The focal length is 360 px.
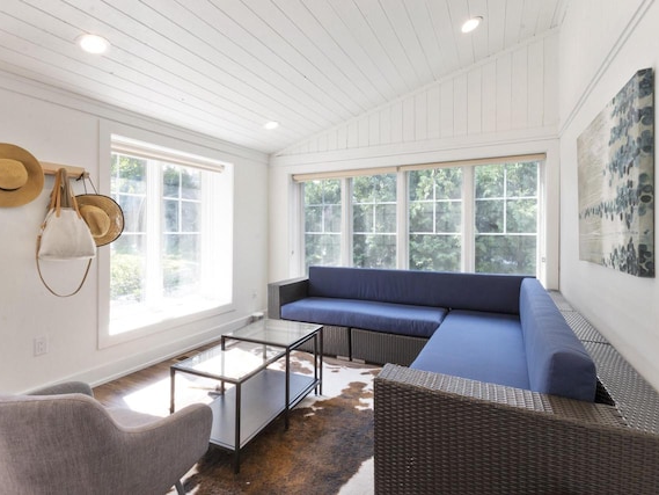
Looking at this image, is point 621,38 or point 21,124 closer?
point 621,38

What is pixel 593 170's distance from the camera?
1.97m

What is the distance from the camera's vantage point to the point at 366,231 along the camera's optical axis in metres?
4.13

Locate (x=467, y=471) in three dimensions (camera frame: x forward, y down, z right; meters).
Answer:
(1.21, 0.75, 0.46)

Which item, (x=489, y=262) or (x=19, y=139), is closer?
(x=19, y=139)

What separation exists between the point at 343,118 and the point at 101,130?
93.1 inches

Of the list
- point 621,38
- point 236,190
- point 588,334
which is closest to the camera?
point 621,38

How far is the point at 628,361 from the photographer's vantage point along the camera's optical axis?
154 cm

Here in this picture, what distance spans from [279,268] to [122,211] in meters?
2.07

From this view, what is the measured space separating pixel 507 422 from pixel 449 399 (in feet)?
0.59

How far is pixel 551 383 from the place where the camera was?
124cm

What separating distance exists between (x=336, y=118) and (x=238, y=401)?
3180mm

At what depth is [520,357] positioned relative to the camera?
2.06 meters

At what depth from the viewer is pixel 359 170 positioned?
406 centimetres

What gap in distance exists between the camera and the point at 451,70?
349 cm

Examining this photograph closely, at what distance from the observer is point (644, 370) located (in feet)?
4.54

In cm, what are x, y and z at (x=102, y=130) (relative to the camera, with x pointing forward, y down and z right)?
(266, -88, -171)

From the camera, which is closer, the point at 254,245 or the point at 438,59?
the point at 438,59

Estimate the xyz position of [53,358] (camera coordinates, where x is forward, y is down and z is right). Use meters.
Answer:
(2.40, 0.75, -1.87)

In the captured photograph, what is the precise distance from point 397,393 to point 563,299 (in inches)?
82.5

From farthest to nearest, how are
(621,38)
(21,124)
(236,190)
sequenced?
(236,190)
(21,124)
(621,38)

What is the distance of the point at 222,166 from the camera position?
3.92 m

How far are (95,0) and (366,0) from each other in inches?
58.7
